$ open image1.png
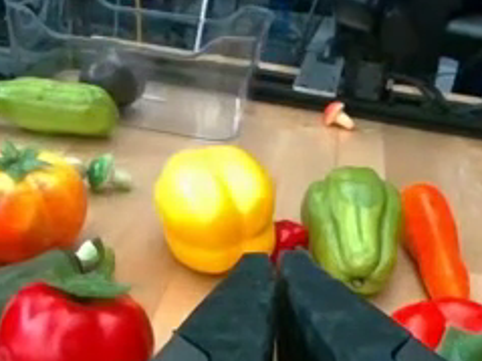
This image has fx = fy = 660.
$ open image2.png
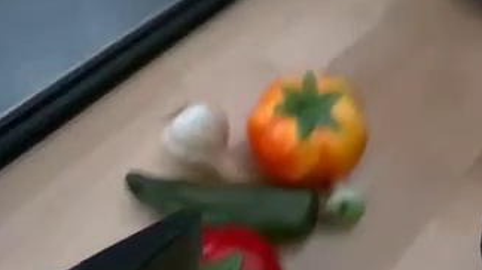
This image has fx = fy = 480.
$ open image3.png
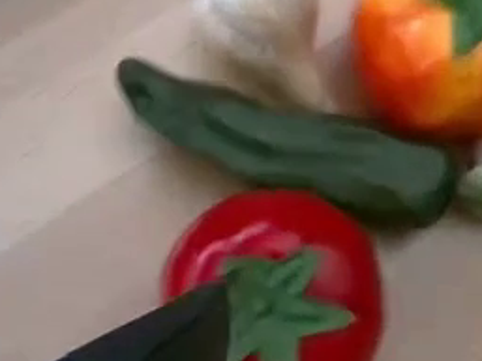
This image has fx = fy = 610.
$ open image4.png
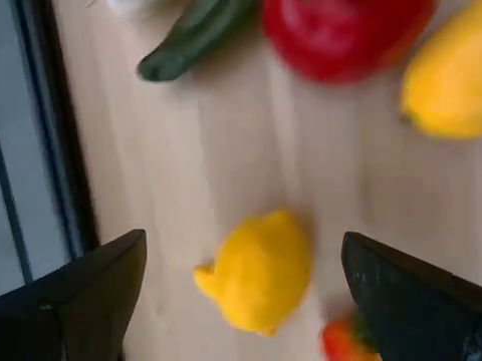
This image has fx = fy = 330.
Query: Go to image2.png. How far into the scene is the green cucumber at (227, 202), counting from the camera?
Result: It's 0.301 m away.
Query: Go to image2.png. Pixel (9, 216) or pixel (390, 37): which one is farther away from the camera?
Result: My answer is pixel (390, 37).
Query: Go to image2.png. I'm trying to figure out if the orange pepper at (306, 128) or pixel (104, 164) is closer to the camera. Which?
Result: The orange pepper at (306, 128) is closest.
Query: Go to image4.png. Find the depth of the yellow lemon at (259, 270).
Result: That's 0.165 m.
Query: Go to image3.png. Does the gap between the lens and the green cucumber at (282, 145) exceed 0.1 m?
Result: yes
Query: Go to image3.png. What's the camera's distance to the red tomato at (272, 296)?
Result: About 0.164 m.
